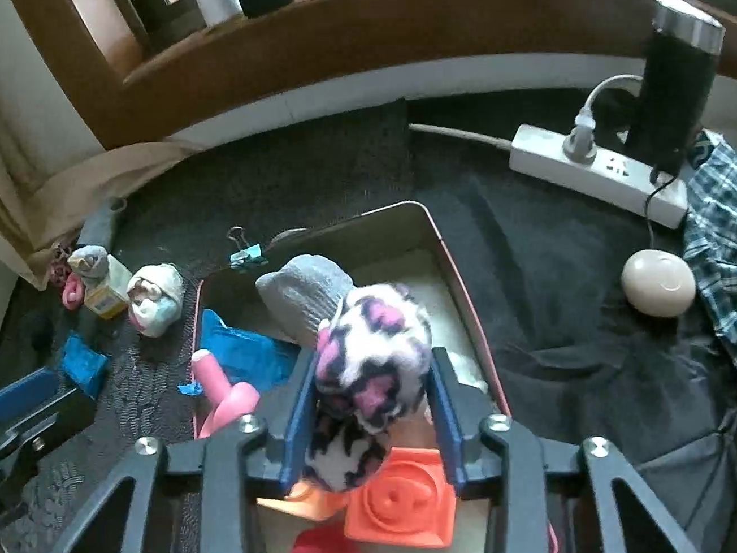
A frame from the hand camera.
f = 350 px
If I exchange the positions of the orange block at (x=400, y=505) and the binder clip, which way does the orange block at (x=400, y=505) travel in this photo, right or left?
Left
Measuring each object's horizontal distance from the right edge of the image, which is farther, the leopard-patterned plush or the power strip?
The leopard-patterned plush
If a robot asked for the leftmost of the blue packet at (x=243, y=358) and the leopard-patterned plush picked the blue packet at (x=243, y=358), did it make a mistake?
No
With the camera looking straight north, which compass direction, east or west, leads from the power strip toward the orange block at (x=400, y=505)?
West
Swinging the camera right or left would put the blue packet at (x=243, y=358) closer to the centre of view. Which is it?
Left
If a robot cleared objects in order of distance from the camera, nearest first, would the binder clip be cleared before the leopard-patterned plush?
No
